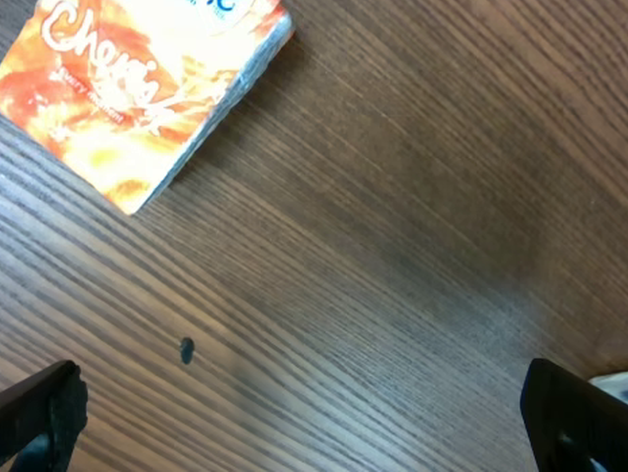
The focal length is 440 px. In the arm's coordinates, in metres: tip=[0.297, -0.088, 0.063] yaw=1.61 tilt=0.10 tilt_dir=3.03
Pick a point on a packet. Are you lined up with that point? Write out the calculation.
Packet: pixel (137, 58)
Spot straight below the gripper: (299, 249)
Error right in the picture ≈ -0.043 m
Error up in the picture ≈ 0.067 m
Picture right, in the arm's axes = (cos(yaw), sin(yaw)) = (cos(1.61), sin(1.61)) = (-0.039, 0.999)
Picture up, in the arm's axes = (-sin(yaw), cos(yaw)) = (-0.999, -0.039)
Move = error right × picture right + error up × picture up = -0.043 × (-0.039, 0.999) + 0.067 × (-0.999, -0.039) = (-0.065, -0.046) m
New position = tip + move = (0.297, -0.088) + (-0.065, -0.046) = (0.232, -0.134) m
Length of the move = √((-0.065)² + (-0.046)²) = 0.080 m
Lined up (within 0.02 m)? 0.080 ≥ 0.02, so no
